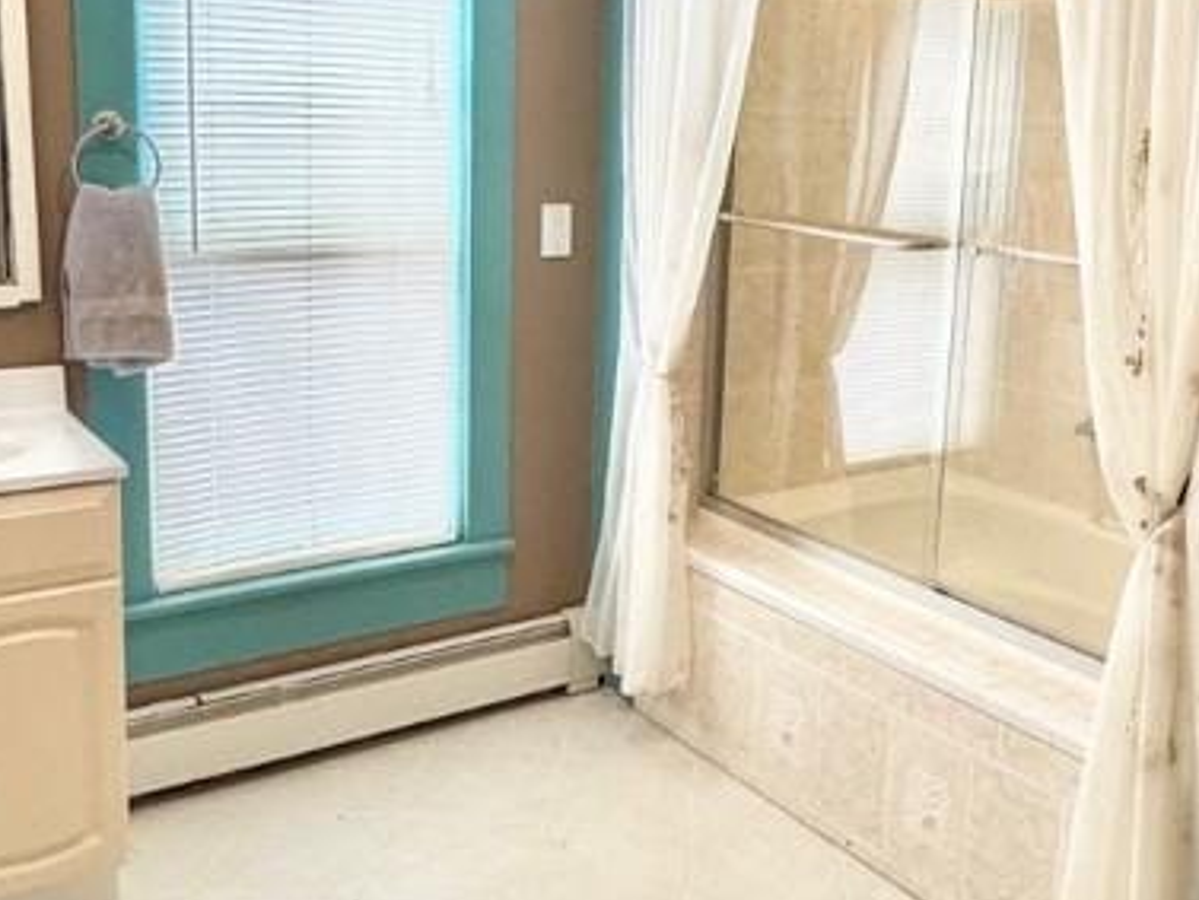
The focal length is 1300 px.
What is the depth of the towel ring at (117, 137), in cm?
248.6
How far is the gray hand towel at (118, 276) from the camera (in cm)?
244.3
